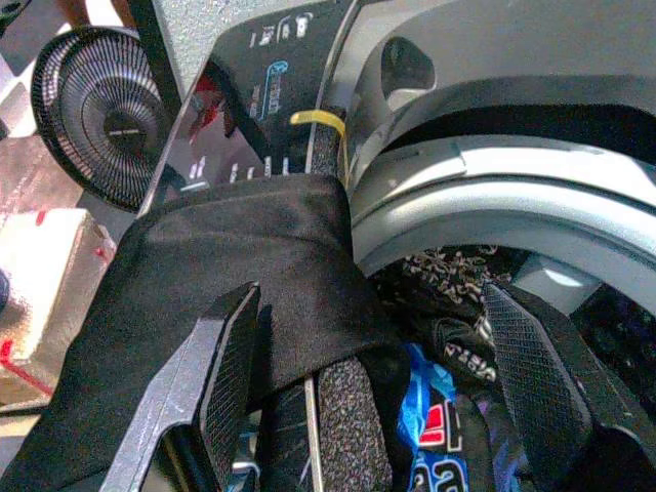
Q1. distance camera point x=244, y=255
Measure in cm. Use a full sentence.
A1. The distance from the camera to point x=244, y=255 is 15.6 centimetres.

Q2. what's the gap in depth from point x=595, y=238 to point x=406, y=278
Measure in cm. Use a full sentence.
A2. The depth offset of point x=406, y=278 relative to point x=595, y=238 is 24.1 centimetres.

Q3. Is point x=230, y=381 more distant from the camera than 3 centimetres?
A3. yes

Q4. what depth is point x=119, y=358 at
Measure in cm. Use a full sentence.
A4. Judging by eye, point x=119, y=358 is 13.8 centimetres from the camera.

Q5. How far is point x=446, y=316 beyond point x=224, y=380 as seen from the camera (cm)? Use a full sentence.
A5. The front-to-back separation from point x=224, y=380 back to point x=446, y=316 is 52.8 centimetres.

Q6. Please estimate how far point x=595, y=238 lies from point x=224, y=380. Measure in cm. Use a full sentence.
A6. As the crow flies, point x=595, y=238 to point x=224, y=380 is 38.8 centimetres.

